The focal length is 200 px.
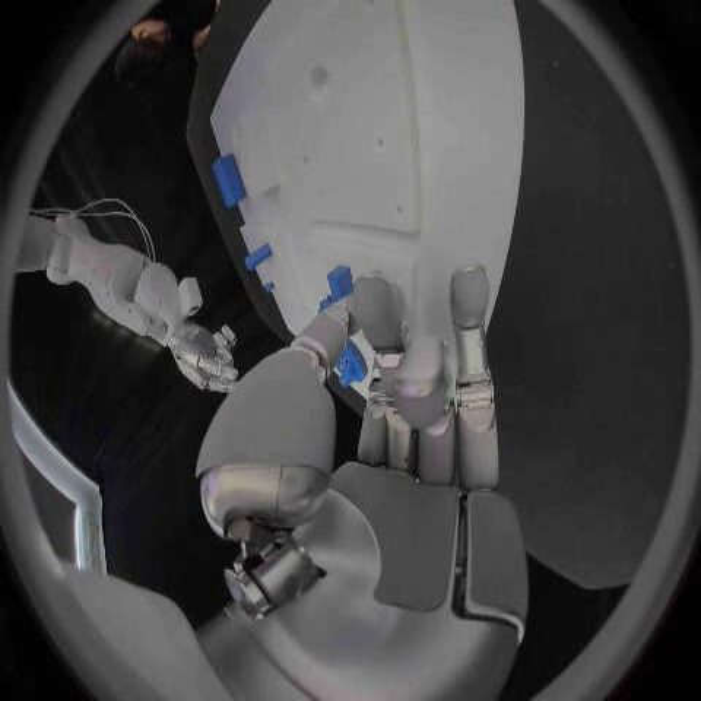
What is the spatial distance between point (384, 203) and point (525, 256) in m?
0.078

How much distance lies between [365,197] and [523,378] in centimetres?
13.9

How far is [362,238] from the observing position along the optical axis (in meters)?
0.139

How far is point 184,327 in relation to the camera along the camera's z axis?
10.72 inches

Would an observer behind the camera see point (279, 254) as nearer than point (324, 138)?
No

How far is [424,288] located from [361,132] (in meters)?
0.087

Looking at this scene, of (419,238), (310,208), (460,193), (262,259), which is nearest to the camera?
(460,193)

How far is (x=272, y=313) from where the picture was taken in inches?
20.15

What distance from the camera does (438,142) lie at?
0.222 ft

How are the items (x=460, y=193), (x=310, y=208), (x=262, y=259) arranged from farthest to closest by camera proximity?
1. (x=262, y=259)
2. (x=310, y=208)
3. (x=460, y=193)

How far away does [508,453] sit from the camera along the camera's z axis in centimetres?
14.7

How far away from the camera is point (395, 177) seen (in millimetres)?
88

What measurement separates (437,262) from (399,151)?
0.180 feet

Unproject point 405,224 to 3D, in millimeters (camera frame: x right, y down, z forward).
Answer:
(29, -58, 100)

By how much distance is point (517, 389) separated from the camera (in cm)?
11.0

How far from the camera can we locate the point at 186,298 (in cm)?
25.3

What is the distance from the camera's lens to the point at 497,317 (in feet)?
0.325

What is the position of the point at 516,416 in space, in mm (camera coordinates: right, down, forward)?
(128, 40, 122)

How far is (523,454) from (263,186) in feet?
1.058

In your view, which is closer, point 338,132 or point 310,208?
point 338,132

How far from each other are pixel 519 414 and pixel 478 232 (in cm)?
11.4

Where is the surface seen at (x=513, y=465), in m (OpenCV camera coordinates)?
(0.160, 0.090, 0.148)

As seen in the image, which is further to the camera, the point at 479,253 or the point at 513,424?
the point at 513,424
